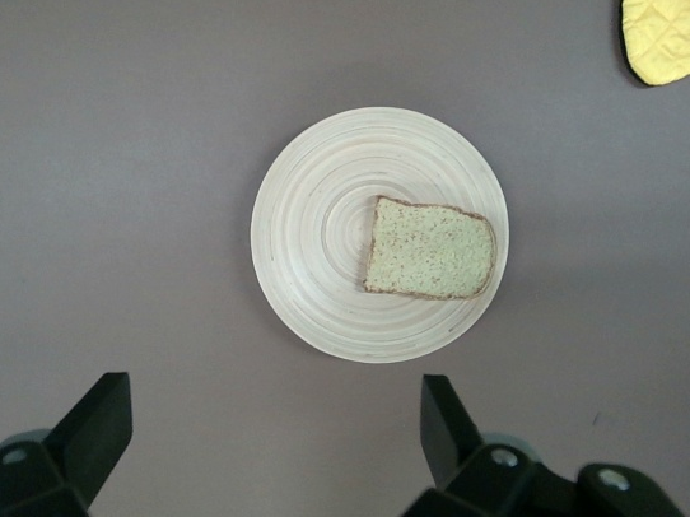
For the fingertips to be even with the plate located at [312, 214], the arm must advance 440 millimetres.
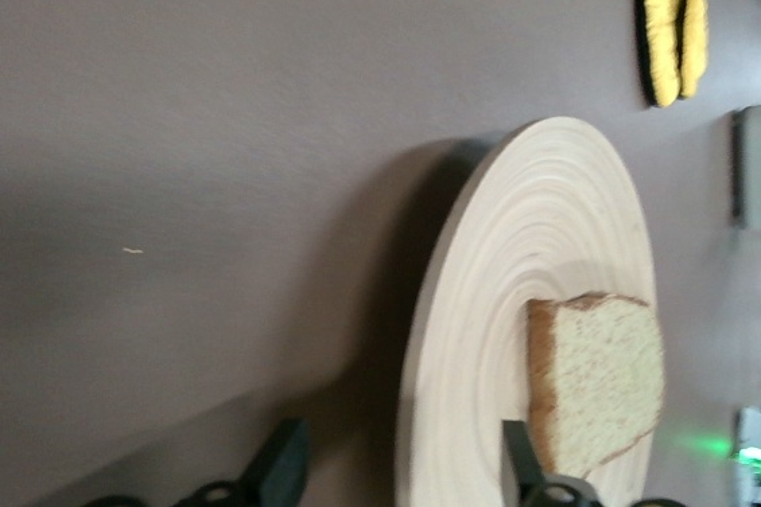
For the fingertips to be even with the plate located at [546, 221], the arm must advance 147 millimetres.
